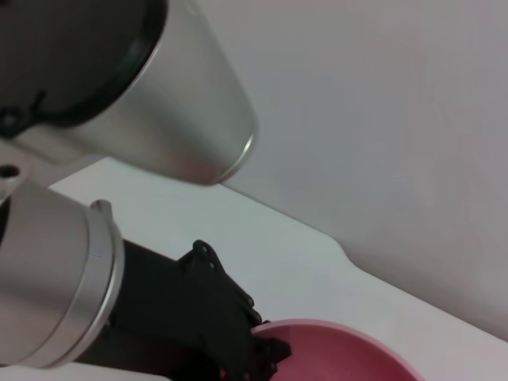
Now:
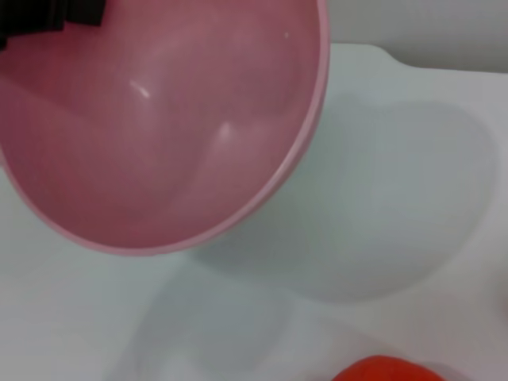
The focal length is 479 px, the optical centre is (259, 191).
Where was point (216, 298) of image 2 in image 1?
out of view
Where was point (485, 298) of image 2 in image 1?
out of view
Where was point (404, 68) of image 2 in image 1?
[353, 269]
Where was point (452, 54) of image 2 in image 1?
[386, 269]
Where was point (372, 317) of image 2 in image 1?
out of view
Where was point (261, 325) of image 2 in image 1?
out of view
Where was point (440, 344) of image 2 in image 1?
out of view
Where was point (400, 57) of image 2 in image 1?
[350, 256]
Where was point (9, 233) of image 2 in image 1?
out of view
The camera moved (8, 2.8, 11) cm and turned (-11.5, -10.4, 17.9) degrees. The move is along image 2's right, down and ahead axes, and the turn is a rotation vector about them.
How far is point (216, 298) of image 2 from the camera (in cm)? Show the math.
In image 1: out of view, so can't triangulate
Estimated depth ~ 29.8 cm
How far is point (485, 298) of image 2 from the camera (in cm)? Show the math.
In image 1: out of view, so can't triangulate
Estimated depth ~ 23.3 cm
